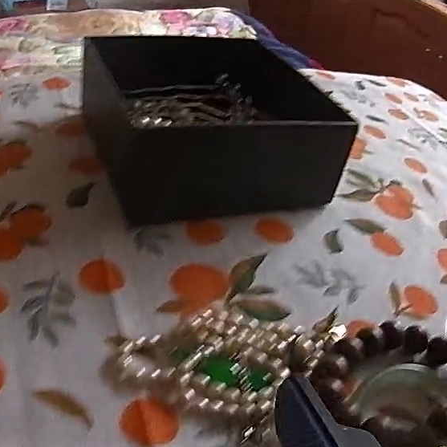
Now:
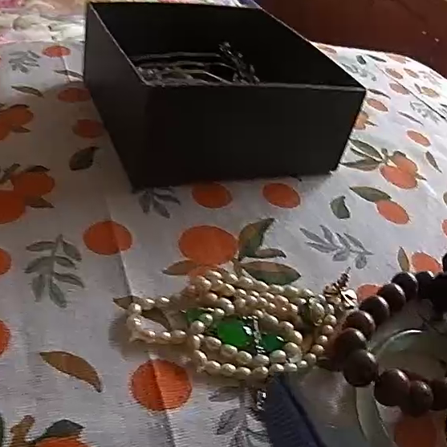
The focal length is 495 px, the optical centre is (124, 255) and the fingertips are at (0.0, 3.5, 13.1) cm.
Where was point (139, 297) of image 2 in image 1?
[130, 336]
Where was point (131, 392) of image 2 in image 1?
[120, 430]
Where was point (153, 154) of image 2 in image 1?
[147, 193]
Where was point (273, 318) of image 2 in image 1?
[261, 355]
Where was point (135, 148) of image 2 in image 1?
[130, 186]
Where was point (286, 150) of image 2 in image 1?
[280, 185]
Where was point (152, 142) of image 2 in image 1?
[146, 181]
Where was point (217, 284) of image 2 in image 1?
[207, 322]
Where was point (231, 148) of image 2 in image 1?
[225, 185]
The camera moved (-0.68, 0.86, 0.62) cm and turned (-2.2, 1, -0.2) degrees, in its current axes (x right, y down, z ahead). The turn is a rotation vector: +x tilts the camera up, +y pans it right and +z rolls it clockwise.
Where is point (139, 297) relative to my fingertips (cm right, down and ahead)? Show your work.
Same point in image 1: (130, 336)
Lens distortion: small
Corrected for the turn = (130, 336) rotated by (2.2, -1, 0.2) degrees = (121, 317)
Shift in y = 317 - 297 = 20 px
Pixels from centre = 317 - 255 = 62 px
Depth = (focal length · move down - pixels from centre · move ahead) / shift = (495 · 0.86 - 62 · 0.62) / 20 = (425.7 - 38.44) / 20 = 387.26 / 20 = 19.4 cm
Right of the camera = (x - centre x) · depth / focal length = (139 - 124) · 19.4 / 495 = 0.6 cm
Down from the camera = (y - centre y) · depth / focal length = (297 - 255) · 19.4 / 495 = 1.6 cm
Offset = (right, down, depth) - fingertips = (0.6, 1.6, 19.4) - (0.0, 3.5, 13.1) = (0.6, -1.9, 6.3) cm
Between the fingers? no
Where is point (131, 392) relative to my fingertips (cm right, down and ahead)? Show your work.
Same point in image 1: (120, 430)
Lens distortion: small
Corrected for the turn = (120, 430) rotated by (2.2, -1, 0.2) degrees = (111, 409)
Shift in x = 111 - 131 = -20 px
Pixels from centre = 111 - 124 = -13 px
Depth = (focal length · move right - pixels from centre · move ahead) / shift = (495 · (-0.68) - (-13) · 0.62) / (-20) = (-336.6 - (-8.06)) / (-20) = -328.54 / (-20) = 16.4 cm
Right of the camera ≈ 0.2 cm
Down from the camera ≈ 4.7 cm
Offset = (right, down, depth) - fingertips = (0.2, 4.7, 16.4) - (0.0, 3.5, 13.1) = (0.2, 1.2, 3.3) cm
Between the fingers? no
